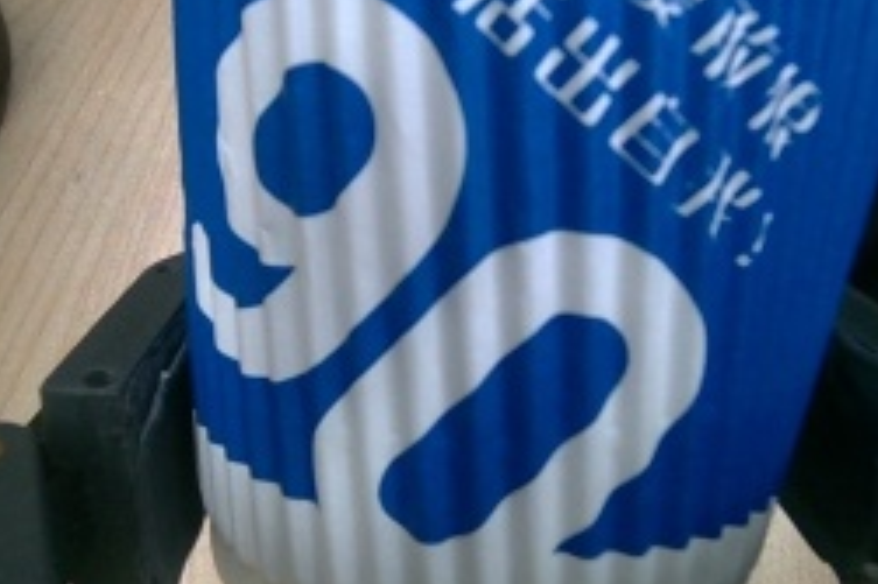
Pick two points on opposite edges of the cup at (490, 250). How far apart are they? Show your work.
Real span ≈ 5.2 cm
Endpoints: (190, 250), (851, 250)
Span in the image = 851 − 190 = 661 px
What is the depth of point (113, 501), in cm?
6.8
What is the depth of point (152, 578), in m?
0.07
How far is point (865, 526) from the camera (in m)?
0.07
